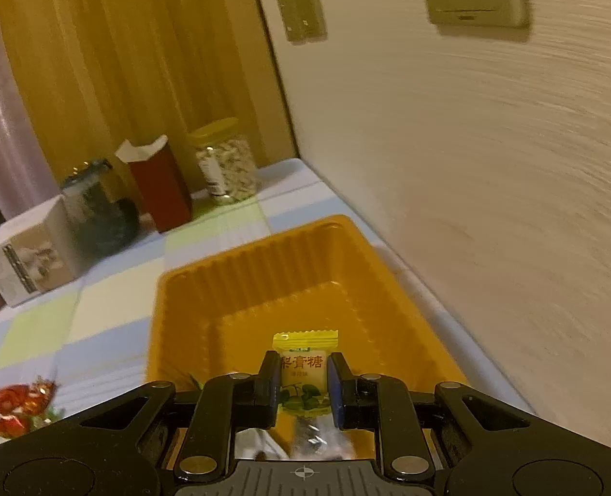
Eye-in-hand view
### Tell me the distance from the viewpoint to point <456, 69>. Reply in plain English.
8.0 inches or so.

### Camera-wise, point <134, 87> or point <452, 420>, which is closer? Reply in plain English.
Point <452, 420> sits closer.

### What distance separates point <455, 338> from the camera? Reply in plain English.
Its depth is about 12.0 inches.

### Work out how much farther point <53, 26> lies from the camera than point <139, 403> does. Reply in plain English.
Close to 15.7 inches.

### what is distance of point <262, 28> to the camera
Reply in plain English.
I'd say 24.3 inches.

